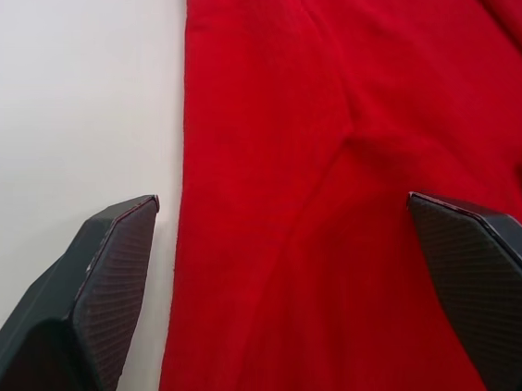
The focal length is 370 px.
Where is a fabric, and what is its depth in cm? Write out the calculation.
Location: (355, 81)
Edge pixels: (184, 176), (521, 176)
Size in pixels = 521 - 184 = 337 px
Real size: about 10.3 cm
Depth = focal length * real size / size in pixels = 370 * 10.3 / 337 = 11.3 cm
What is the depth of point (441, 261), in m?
0.082
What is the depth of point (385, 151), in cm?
11.0
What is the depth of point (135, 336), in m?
0.090
